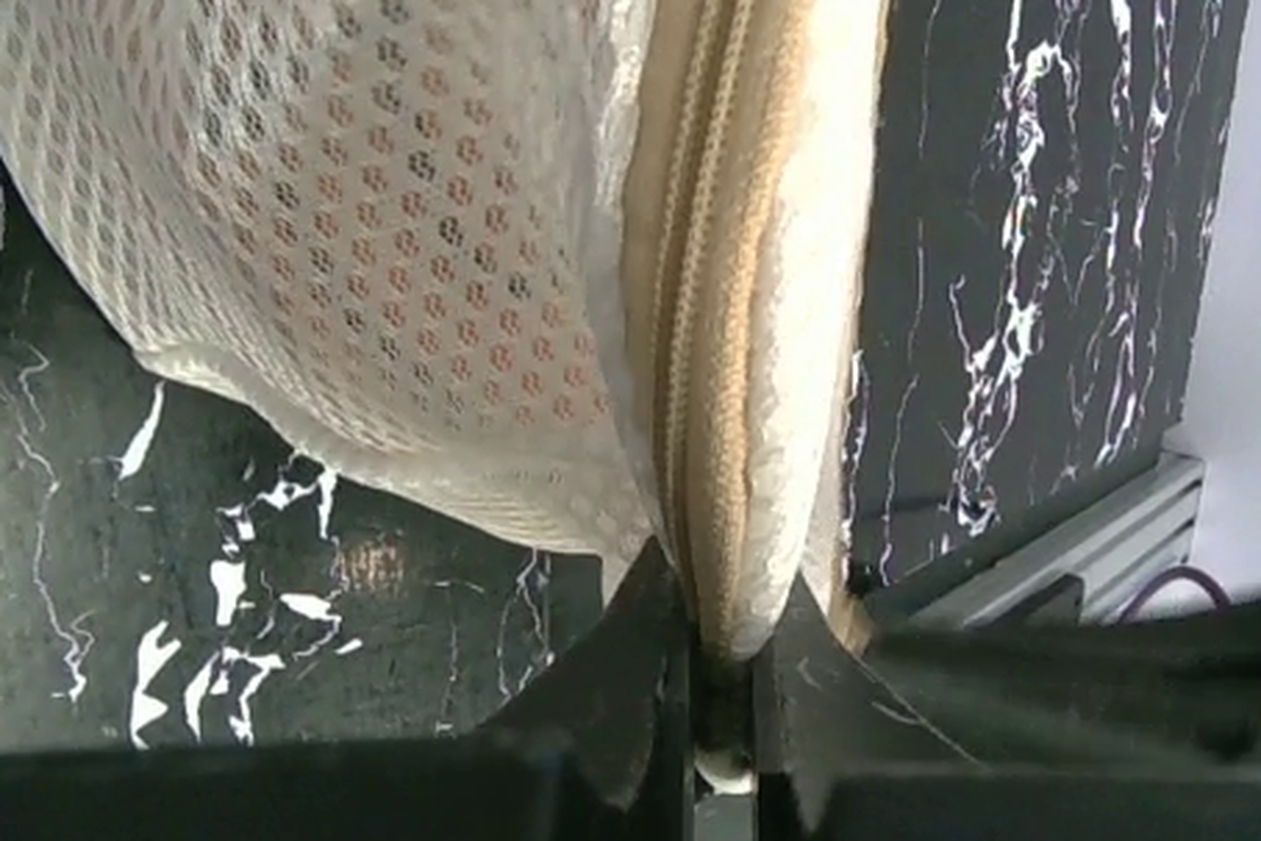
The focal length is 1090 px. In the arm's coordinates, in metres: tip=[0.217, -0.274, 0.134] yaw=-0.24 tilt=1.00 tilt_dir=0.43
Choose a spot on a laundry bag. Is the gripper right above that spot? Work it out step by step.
Laundry bag: pixel (429, 84)
Spot straight below the gripper: (497, 480)
Error right in the image ≈ -0.020 m
Error up in the image ≈ 0.063 m
Image right, in the arm's axes = (cos(yaw), sin(yaw)) = (cos(-0.24), sin(-0.24)) = (0.971, -0.238)
Image up, in the arm's axes = (-sin(yaw), cos(yaw)) = (0.238, 0.971)
Move = error right * image right + error up * image up = -0.020 * (0.971, -0.238) + 0.063 * (0.238, 0.971) = (-0.004, 0.066) m
Target = tip + move = (0.217, -0.274) + (-0.004, 0.066) = (0.213, -0.208) m
Length of the move = sqrt((-0.004)^2 + 0.066^2) = 0.066 m
Lined up (within 0.02 m)? 0.066 >= 0.02, so no
